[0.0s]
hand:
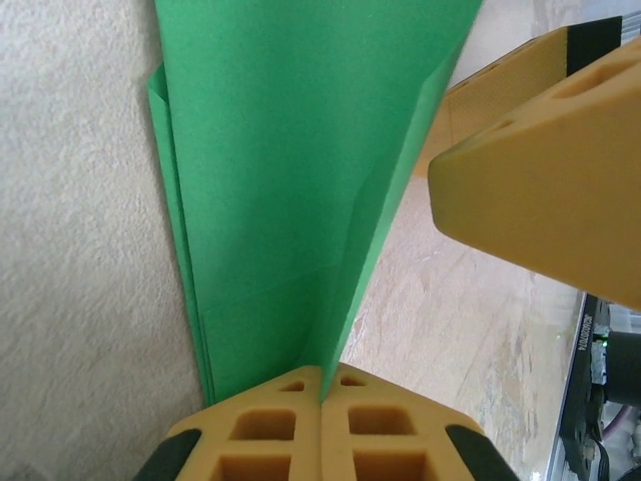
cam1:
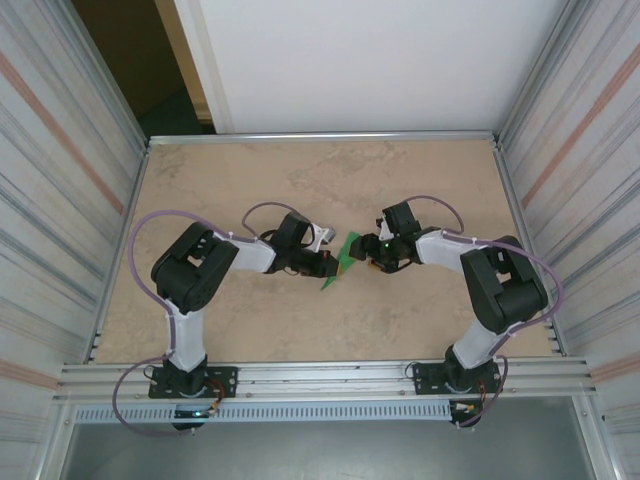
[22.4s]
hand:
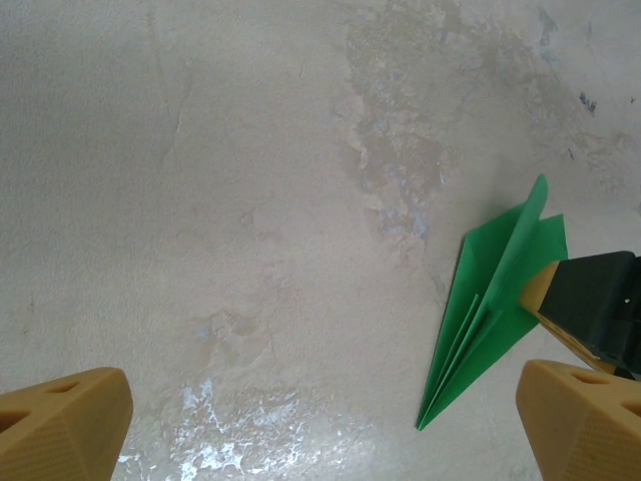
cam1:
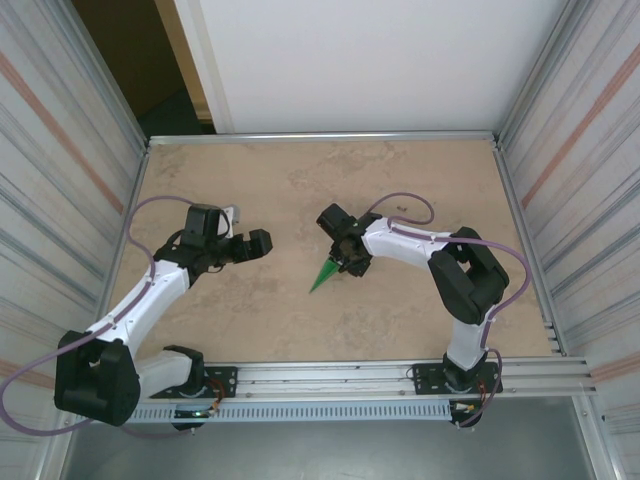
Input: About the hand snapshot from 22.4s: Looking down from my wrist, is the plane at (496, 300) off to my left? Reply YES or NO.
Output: NO
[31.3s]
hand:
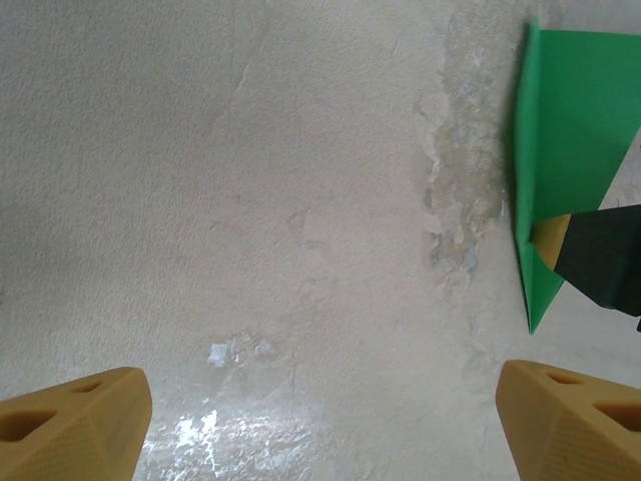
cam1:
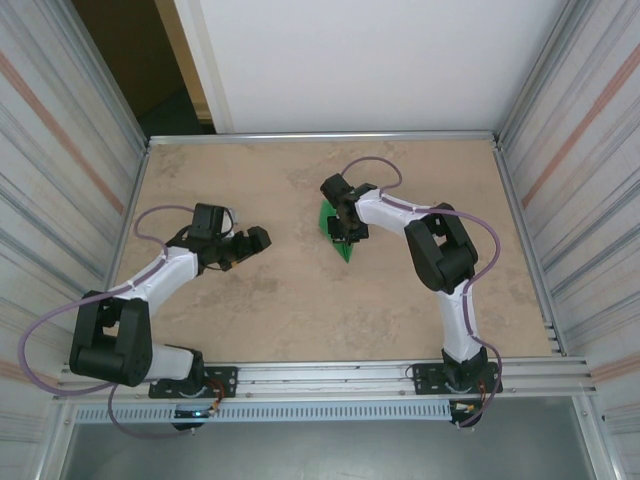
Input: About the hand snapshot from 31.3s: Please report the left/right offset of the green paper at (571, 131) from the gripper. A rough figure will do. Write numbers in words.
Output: One hundred sixty-five millimetres to the right
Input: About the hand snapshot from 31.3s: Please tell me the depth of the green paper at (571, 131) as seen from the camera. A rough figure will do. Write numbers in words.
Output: Two hundred fifty-four millimetres
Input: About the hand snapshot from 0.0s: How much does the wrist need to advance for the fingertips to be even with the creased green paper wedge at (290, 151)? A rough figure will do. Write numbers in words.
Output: Twenty-four millimetres
